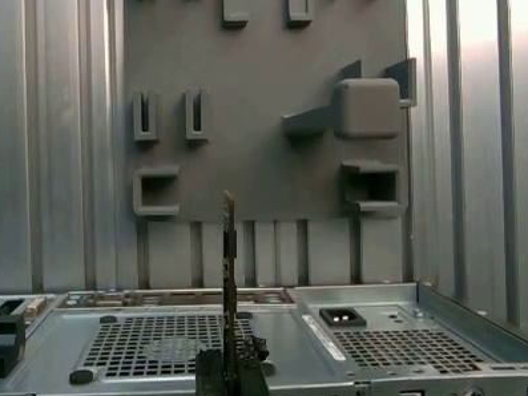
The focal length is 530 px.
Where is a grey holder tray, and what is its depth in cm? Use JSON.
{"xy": [270, 71], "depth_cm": 38.5}
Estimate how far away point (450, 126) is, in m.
0.394
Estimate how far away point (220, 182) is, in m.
0.386
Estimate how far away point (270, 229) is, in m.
0.391
